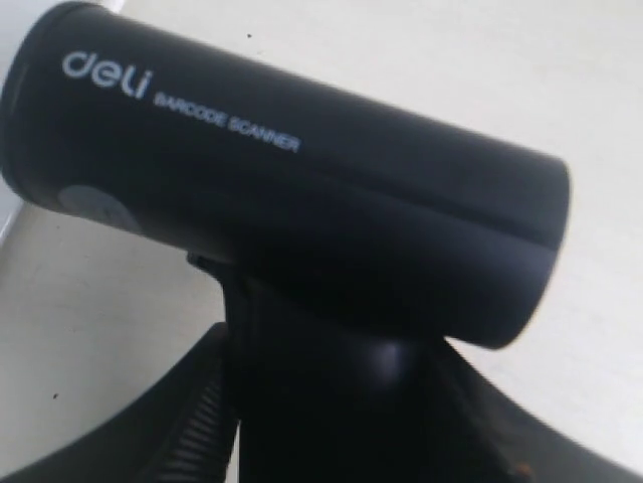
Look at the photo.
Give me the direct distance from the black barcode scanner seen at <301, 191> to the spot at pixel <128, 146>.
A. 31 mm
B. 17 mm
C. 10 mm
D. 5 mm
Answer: A.
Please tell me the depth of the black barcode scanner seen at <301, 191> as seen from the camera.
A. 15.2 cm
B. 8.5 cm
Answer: B.
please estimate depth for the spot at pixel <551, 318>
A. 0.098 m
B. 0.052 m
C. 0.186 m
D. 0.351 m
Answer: C.
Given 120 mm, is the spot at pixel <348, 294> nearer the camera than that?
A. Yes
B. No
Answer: A.
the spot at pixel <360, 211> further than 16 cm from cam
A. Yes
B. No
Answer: B.
